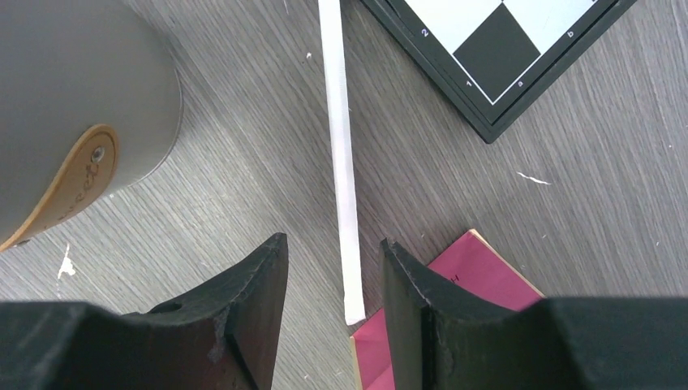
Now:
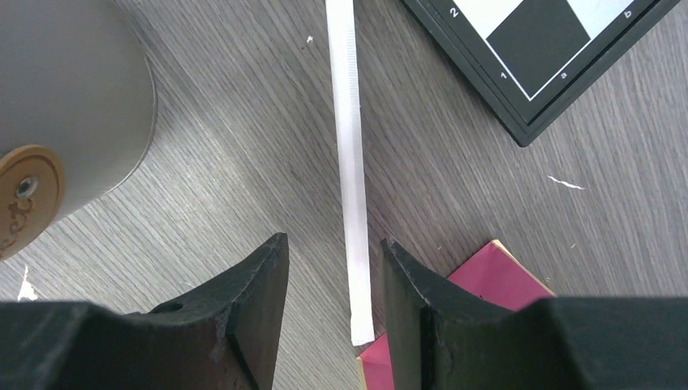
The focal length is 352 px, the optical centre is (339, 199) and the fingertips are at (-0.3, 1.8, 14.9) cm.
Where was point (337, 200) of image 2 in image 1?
[331, 191]
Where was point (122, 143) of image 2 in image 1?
[156, 136]
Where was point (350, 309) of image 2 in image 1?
[344, 289]
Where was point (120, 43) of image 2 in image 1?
[157, 57]
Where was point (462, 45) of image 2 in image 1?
[433, 59]
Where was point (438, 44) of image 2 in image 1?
[413, 58]
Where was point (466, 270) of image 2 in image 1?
[447, 257]
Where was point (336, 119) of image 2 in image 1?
[329, 122]
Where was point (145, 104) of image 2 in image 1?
[173, 107]
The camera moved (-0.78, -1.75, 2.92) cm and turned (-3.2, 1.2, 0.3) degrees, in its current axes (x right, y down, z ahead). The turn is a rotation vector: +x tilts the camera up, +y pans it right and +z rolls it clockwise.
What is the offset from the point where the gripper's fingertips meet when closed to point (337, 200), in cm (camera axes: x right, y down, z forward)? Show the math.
Match in image 1: (331, 191)
Lens distortion: small
Corrected for the turn = (331, 191) rotated by (3.2, -1.2, -0.3) degrees = (323, 171)
Shift in y = 171 - 200 = -29 px
Pixels from centre = 171 - 199 = -28 px
Depth = (focal length · move down - pixels from centre · move ahead) / shift = (352 · (-1.75) - (-28) · 2.92) / (-29) = (-616 - (-81.76)) / (-29) = -534.24 / (-29) = 18.4 cm
Right of the camera = (x - centre x) · depth / focal length = (337 - 339) · 18.4 / 352 = -0.1 cm
Down from the camera = (y - centre y) · depth / focal length = (200 - 199) · 18.4 / 352 = 0.1 cm
From the fingertips = (right, down, depth) - fingertips = (-0.1, 0.1, 18.4) - (-0.3, 1.8, 14.9) = (0.2, -1.7, 3.5) cm
If I closed now, would that point be between the fingertips? no
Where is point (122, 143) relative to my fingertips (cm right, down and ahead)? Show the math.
Match in image 1: (156, 136)
Lens distortion: small
Corrected for the turn = (156, 136) rotated by (3.2, -1.2, -0.3) degrees = (144, 116)
Shift in y = 116 - 143 = -27 px
Pixels from centre = 116 - 199 = -83 px
Depth = (focal length · move down - pixels from centre · move ahead) / shift = (352 · (-1.75) - (-83) · 2.92) / (-27) = (-616 - (-242.36)) / (-27) = -373.64 / (-27) = 13.8 cm
Right of the camera = (x - centre x) · depth / focal length = (122 - 339) · 13.8 / 352 = -8.5 cm
Down from the camera = (y - centre y) · depth / focal length = (143 - 199) · 13.8 / 352 = -2.2 cm
From the fingertips = (right, down, depth) - fingertips = (-8.5, -2.2, 13.8) - (-0.3, 1.8, 14.9) = (-8.2, -4.0, -1.1) cm
If I closed now, would that point be between the fingertips? no
